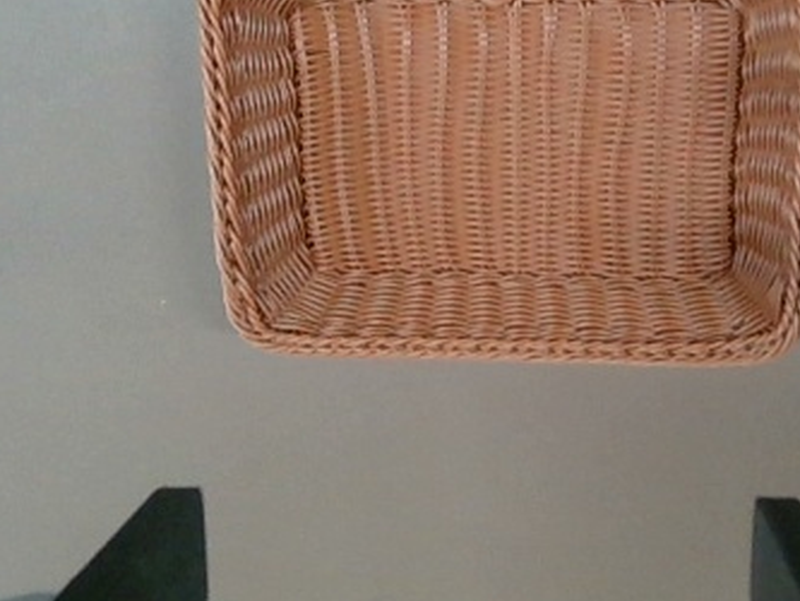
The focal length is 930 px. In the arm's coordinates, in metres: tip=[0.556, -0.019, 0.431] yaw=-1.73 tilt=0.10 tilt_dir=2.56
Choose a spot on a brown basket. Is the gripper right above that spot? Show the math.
Brown basket: pixel (796, 162)
Going straight down, the gripper lands at: (550, 171)
Offset right in the image ≈ 0.140 m
Offset up in the image ≈ 0.012 m
Image right, in the arm's axes = (cos(yaw), sin(yaw)) = (cos(-1.73), sin(-1.73)) = (-0.159, -0.987)
Image up, in the arm's axes = (-sin(yaw), cos(yaw)) = (0.987, -0.159)
Move = offset right · image right + offset up · image up = 0.140 · (-0.159, -0.987) + 0.012 · (0.987, -0.159) = (-0.010, -0.140) m
New position = tip + move = (0.556, -0.019) + (-0.010, -0.140) = (0.546, -0.159) m
Length of the move = √((-0.010)² + (-0.140)²) = 0.140 m
Lined up (within 0.02 m)? 0.140 ≥ 0.02, so no
